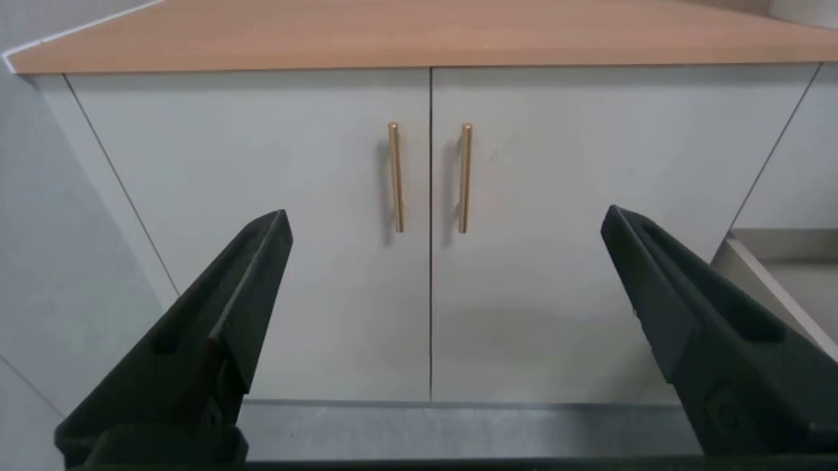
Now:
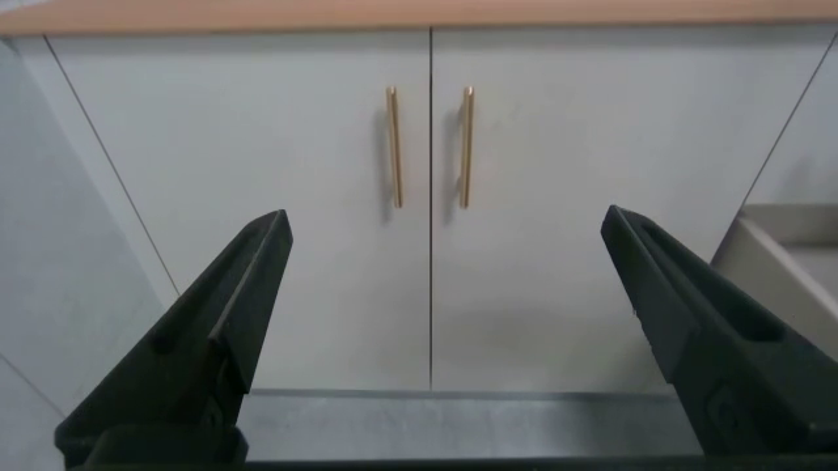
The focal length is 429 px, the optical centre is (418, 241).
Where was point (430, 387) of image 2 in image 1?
[429, 397]
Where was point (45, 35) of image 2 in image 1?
[64, 74]
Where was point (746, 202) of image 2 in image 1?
[735, 224]
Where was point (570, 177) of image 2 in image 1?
[564, 203]
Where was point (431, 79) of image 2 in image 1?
[431, 112]
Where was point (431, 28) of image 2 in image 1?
[431, 69]
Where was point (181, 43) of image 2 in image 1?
[192, 80]
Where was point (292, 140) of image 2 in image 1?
[298, 168]
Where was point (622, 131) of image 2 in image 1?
[614, 161]
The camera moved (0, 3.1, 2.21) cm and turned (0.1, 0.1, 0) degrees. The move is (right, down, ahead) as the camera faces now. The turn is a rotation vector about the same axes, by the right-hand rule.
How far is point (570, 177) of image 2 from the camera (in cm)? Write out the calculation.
Match in image 1: (564, 203)
Lens distortion: small
With the camera's turn undone = (564, 203) rotated by (-0.1, -0.1, 0) degrees = (563, 204)
Disparity in y = 204 - 177 = 27 px
Pixels from centre = 204 - 241 = -37 px
Depth = (focal length × move down - pixels from centre × move ahead) / disparity = (429 × 3.1 - (-37) × 2.21) / 27 = (1329.9 - (-81.77)) / 27 = 1411.67 / 27 = 52.3 cm
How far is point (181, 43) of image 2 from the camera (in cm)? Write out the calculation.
Match in image 1: (192, 80)
Lens distortion: small
With the camera's turn undone = (192, 80) rotated by (-0.1, -0.1, 0) degrees = (191, 81)
Disparity in y = 81 - 43 = 38 px
Pixels from centre = 81 - 241 = -160 px
Depth = (focal length × move down - pixels from centre × move ahead) / disparity = (429 × 3.1 - (-160) × 2.21) / 38 = (1329.9 - (-353.6)) / 38 = 1683.5 / 38 = 44.3 cm
